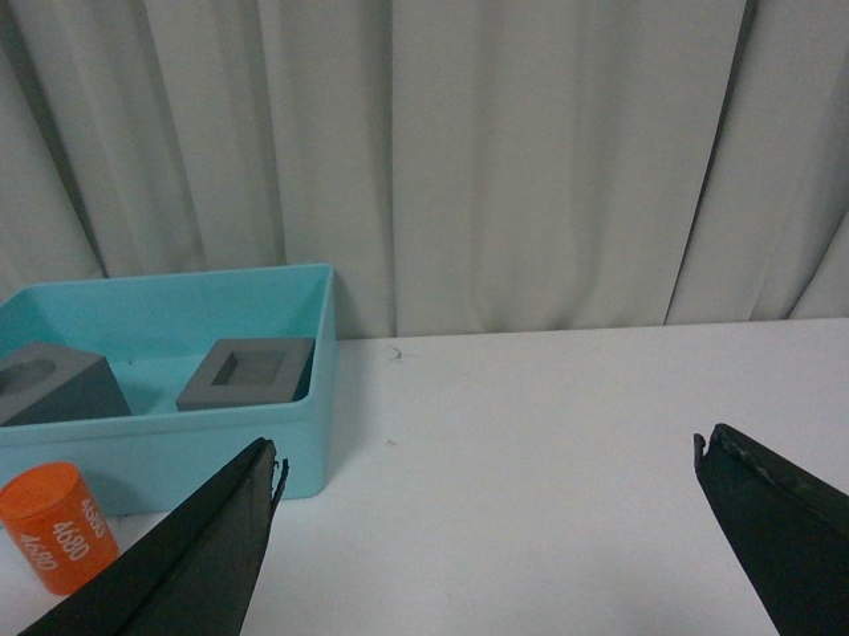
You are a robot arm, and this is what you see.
[INFO] required vertical end effector shift to the blue box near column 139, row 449, wrist frame (centimeters; count down as positive): 19.0
[INFO] lateral correction for the square-recess cube near column 246, row 371: left
[INFO] the blue box lateral position vs fingertips (centimeters; positive means right): -20.8
[INFO] TCP to the square-recess cube near column 246, row 371 along tool axis (centimeters): 29.0
[INFO] jaw tips to the blue box forward along the approach axis (centimeters): 19.7
